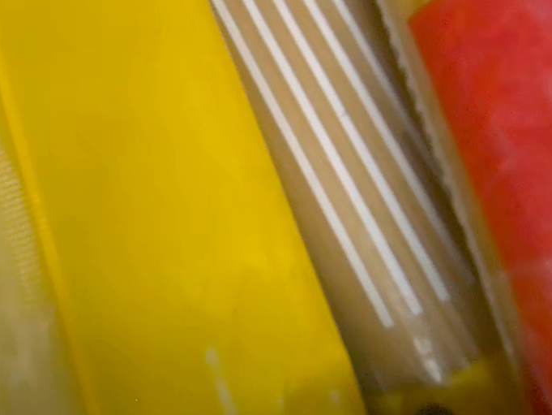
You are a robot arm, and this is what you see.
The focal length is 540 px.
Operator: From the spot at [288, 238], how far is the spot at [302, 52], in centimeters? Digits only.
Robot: 3.9
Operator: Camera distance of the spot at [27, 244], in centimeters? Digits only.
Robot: 7.5
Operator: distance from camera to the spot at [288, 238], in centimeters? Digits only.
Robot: 9.6
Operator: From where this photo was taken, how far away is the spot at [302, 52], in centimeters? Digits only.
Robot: 11.3
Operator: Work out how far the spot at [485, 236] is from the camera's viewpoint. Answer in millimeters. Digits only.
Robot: 94
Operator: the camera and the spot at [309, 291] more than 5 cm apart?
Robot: Yes
